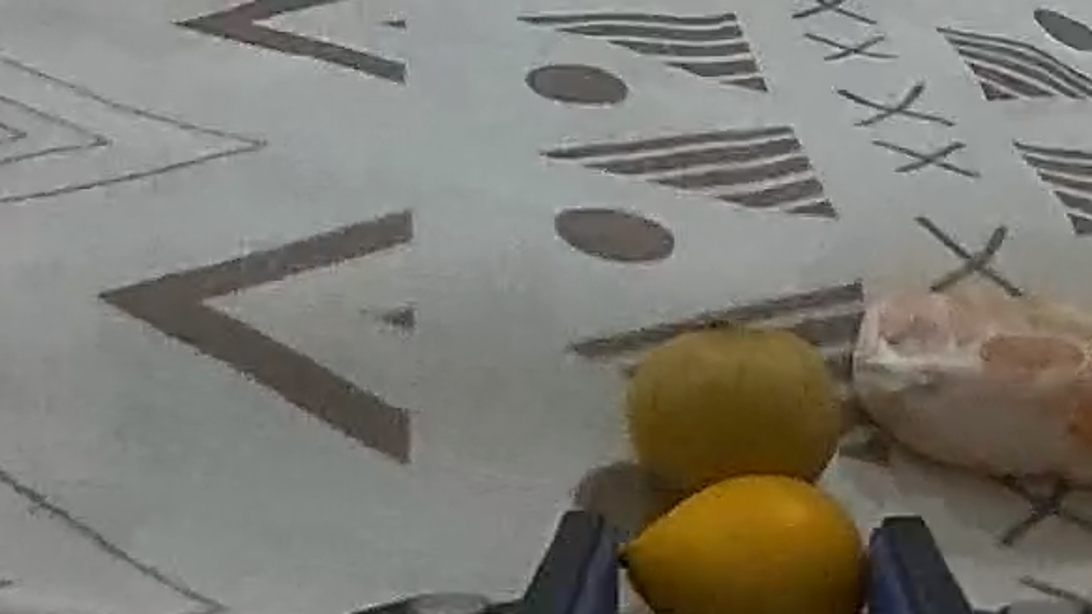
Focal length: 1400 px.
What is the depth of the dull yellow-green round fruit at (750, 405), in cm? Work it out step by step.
Real size ≈ 2.8 cm
Edge pixels: (624, 419), (844, 396)
Apparent size = sqrt((844 - 624)^2 + (419 - 396)^2) = 221 px
Distance = focal length * real size / apparent size = 1400 * 2.8 / 221 = 17.7 cm
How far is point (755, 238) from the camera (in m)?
0.223
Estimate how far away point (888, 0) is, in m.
0.313
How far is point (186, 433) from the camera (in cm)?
16.4
